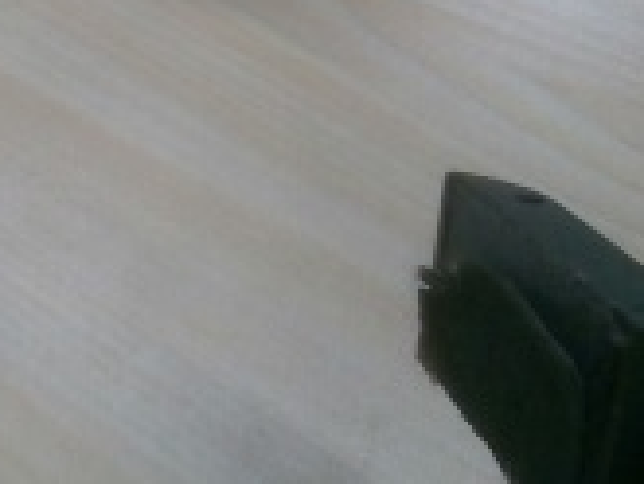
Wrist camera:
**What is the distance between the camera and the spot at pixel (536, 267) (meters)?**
Roughly 0.087m.

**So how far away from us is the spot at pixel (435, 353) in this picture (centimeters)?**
Around 10.8cm.

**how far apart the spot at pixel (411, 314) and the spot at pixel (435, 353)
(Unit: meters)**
It comes to 0.057m.

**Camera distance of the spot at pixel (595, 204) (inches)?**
I'd estimate 7.2in.

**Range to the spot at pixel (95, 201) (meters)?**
Close to 0.168m.

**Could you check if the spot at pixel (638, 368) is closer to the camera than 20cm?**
yes

